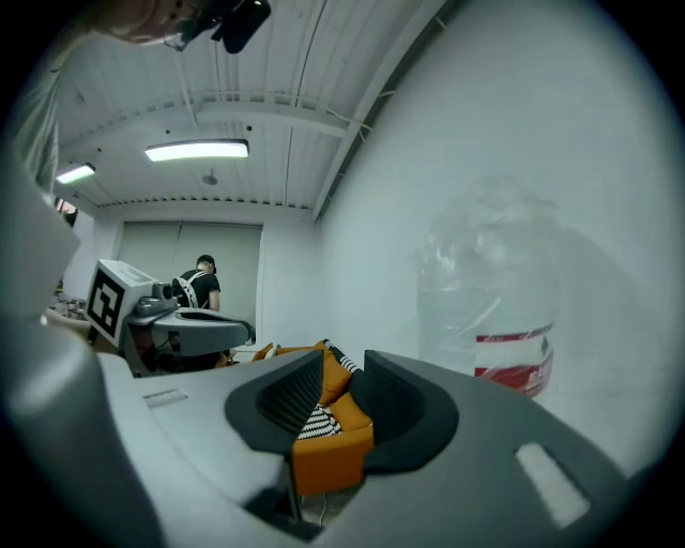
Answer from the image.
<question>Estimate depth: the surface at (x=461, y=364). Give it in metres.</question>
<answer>About 0.17m from the camera.</answer>
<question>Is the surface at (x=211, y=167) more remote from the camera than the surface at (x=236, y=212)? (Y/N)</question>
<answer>N</answer>
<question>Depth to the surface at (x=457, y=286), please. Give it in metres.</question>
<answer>Somewhere near 0.19m.</answer>
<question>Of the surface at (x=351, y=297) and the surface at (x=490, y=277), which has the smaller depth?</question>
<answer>The surface at (x=490, y=277) is in front.</answer>
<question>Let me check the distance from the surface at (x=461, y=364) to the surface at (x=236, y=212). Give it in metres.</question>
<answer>That's roughly 3.34m.</answer>
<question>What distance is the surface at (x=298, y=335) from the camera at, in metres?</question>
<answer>Its depth is about 2.42m.</answer>
